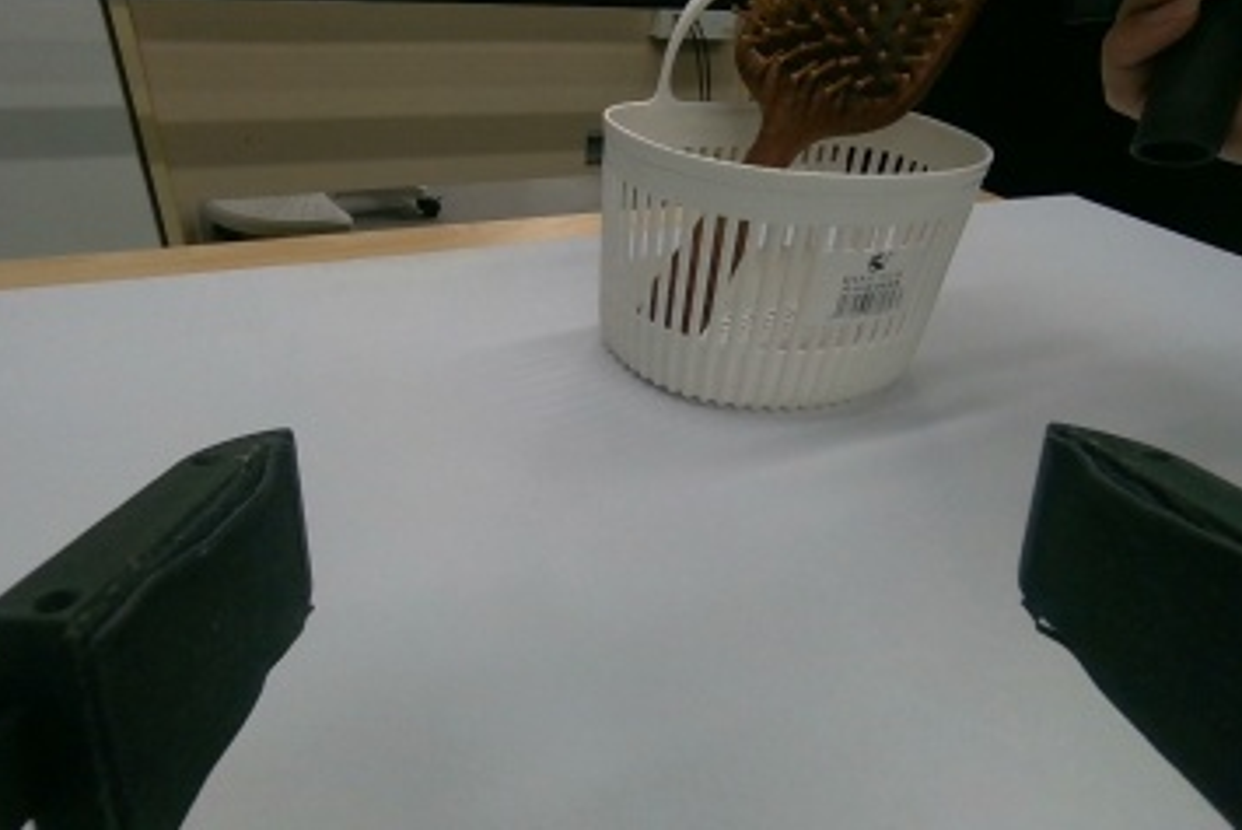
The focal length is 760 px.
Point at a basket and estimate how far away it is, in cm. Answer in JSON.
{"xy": [795, 253], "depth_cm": 27.3}
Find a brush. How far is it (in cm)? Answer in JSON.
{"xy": [823, 61], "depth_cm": 29.4}
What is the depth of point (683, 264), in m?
0.290
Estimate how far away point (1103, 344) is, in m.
0.391
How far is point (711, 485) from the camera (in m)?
0.274
